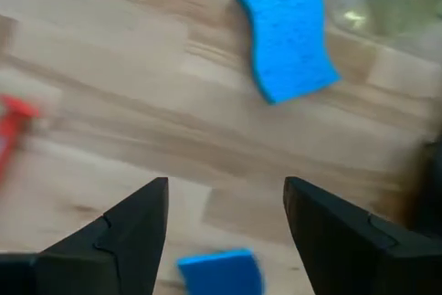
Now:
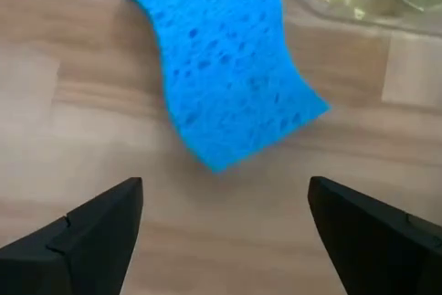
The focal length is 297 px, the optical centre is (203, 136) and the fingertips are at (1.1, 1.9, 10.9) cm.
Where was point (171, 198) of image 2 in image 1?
[243, 118]
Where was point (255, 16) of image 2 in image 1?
[309, 22]
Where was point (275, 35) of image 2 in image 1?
[318, 35]
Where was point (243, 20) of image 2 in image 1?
[303, 23]
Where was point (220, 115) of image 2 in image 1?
[283, 72]
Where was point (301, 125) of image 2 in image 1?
[324, 86]
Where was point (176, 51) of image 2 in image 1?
[265, 34]
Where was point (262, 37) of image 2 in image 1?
[311, 35]
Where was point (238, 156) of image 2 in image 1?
[288, 97]
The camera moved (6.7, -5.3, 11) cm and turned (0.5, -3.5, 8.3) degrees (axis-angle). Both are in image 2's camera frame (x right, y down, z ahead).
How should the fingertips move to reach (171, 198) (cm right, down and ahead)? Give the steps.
In image 1: (243, 118)
Lens distortion: small
Corrected for the turn = (243, 118) rotated by (-0.5, 3.5, -8.3) degrees = (259, 113)
Shift in x = 259 - 171 = 88 px
Pixels from centre = 259 - 203 = 56 px
Depth = (focal length * move right - pixels from centre * move ahead) / shift = (297 * 6.7 - 56 * 11) / 88 = (1989.9 - 616) / 88 = 1373.9 / 88 = 15.6 cm
Right of the camera = (x - centre x) * depth / focal length = (171 - 203) * 15.6 / 297 = -1.7 cm
Down from the camera = (y - centre y) * depth / focal length = (198 - 136) * 15.6 / 297 = 3.3 cm
From the fingertips = (right, down, depth) - fingertips = (-1.7, 3.3, 15.6) - (1.1, 1.9, 10.9) = (-2.8, 1.4, 4.7) cm
Is that point where the fingertips would close? no
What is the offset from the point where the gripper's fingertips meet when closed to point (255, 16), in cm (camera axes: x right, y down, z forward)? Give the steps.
In image 1: (309, 22)
Lens distortion: small
Corrected for the turn = (309, 22) rotated by (-0.5, 3.5, -8.3) degrees = (312, 7)
Shift in x = 312 - 255 = 57 px
Pixels from centre = 312 - 203 = 109 px
Depth = (focal length * move right - pixels from centre * move ahead) / shift = (297 * 6.7 - 109 * 11) / 57 = (1989.9 - 1199) / 57 = 790.9 / 57 = 13.9 cm
Right of the camera = (x - centre x) * depth / focal length = (255 - 203) * 13.9 / 297 = 2.4 cm
Down from the camera = (y - centre y) * depth / focal length = (16 - 136) * 13.9 / 297 = -5.6 cm
From the fingertips = (right, down, depth) - fingertips = (2.4, -5.6, 13.9) - (1.1, 1.9, 10.9) = (1.3, -7.5, 3.0) cm
Is that point where the fingertips would close? no
